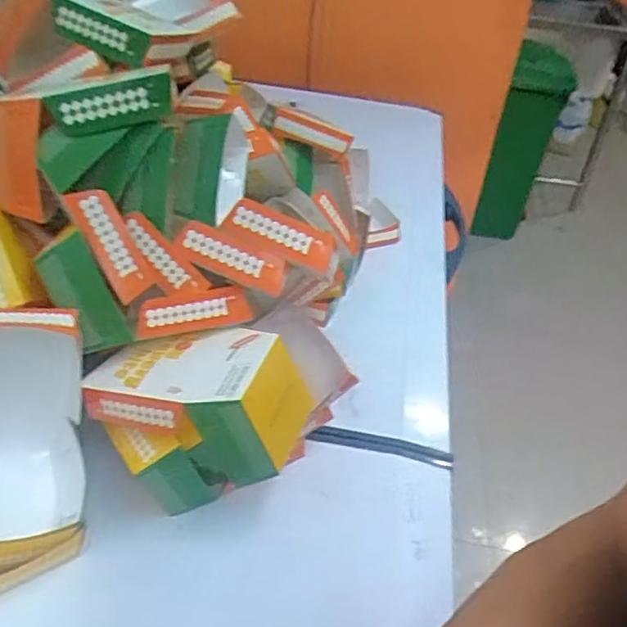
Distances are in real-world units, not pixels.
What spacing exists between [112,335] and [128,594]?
0.235 meters

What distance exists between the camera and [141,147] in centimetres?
56.3

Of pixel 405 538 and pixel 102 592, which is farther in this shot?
pixel 405 538

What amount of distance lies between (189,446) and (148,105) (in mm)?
293

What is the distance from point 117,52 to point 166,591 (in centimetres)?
50.9

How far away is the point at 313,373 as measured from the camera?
2.002ft

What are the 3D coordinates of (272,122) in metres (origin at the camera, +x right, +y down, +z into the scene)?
(-0.053, -0.243, 0.801)

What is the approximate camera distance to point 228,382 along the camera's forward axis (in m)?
0.527

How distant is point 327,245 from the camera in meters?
0.561

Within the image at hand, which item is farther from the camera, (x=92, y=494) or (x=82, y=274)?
(x=92, y=494)

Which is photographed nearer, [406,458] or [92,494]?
[92,494]

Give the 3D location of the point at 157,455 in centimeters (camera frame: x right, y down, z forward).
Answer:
(-13.4, 12.2, 54.2)

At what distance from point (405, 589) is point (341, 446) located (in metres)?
0.165

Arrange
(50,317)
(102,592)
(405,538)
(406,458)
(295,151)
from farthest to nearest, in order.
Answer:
(295,151) > (406,458) > (405,538) > (102,592) > (50,317)

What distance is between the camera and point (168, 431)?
534 mm

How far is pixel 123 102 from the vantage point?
52.1 centimetres

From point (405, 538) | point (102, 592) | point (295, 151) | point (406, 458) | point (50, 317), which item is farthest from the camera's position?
point (295, 151)

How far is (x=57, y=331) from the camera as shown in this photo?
506 mm

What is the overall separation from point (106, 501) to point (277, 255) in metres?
0.282

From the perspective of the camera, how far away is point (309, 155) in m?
0.818

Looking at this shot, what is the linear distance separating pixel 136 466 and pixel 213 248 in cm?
20.4

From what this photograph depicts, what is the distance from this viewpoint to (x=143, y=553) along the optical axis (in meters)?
0.586

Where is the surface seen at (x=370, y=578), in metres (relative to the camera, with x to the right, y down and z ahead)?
(0.054, 0.252, 0.599)
